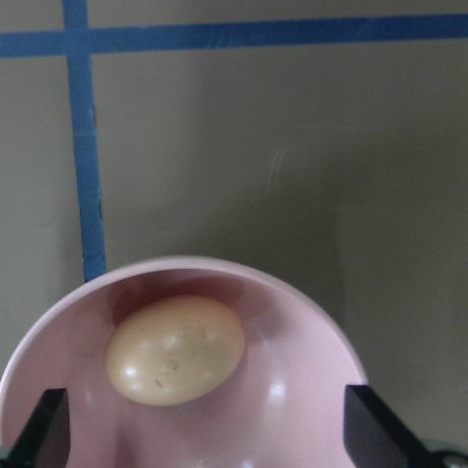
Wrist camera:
Measured left/right from the fingertips, the egg seen at (178, 346) sits 0.3 in to the left.
In the pointing direction, the distance still to close between the jaws and the egg seen at (178, 346) is 0.8 in.
In the camera picture, the vertical way to aim at the egg seen at (178, 346) is up.
